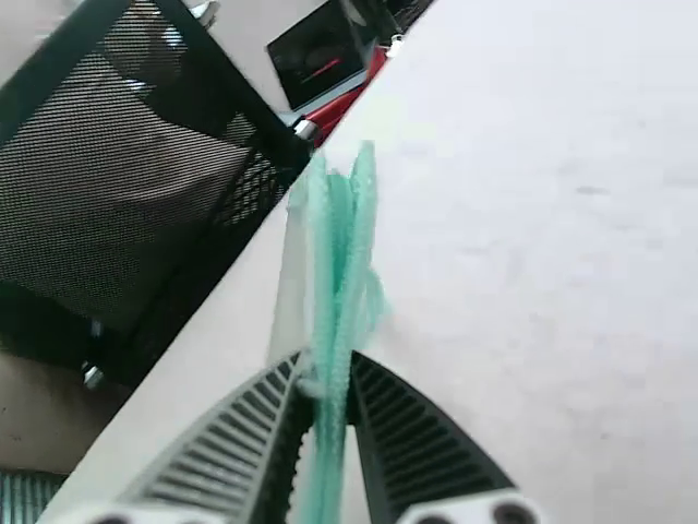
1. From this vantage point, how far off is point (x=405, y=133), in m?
Around 0.382 meters.
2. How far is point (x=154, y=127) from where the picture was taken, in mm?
Around 671 millimeters.
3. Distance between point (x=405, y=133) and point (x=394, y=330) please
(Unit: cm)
Around 17.2 centimeters.
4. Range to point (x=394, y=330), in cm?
Around 28.2 centimeters.
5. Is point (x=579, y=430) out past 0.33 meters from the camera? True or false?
False.
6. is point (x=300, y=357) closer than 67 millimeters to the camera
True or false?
False.
